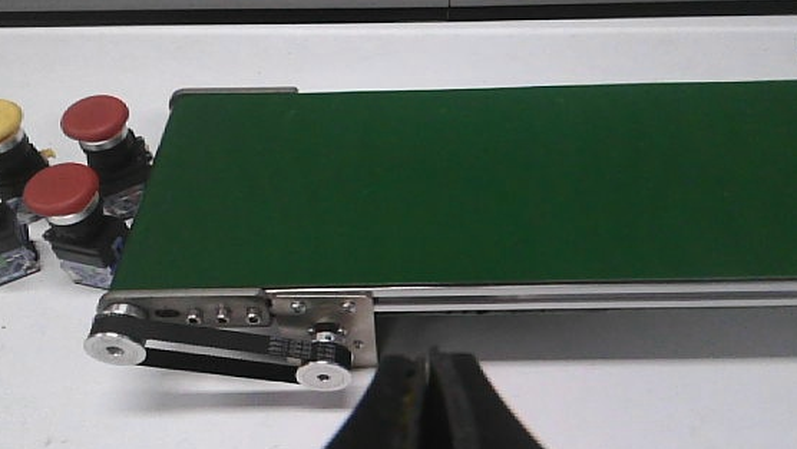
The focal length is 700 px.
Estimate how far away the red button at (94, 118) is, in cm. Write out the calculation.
Real size ≈ 3.7 cm
Edge pixels: (62, 118), (128, 118)
Apparent size = 128 - 62 = 66 px
Distance = focal length * real size / apparent size = 700 * 3.7 / 66 = 39.2 cm
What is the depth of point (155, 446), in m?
0.365
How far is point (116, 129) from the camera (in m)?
0.418
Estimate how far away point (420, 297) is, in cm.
34.8
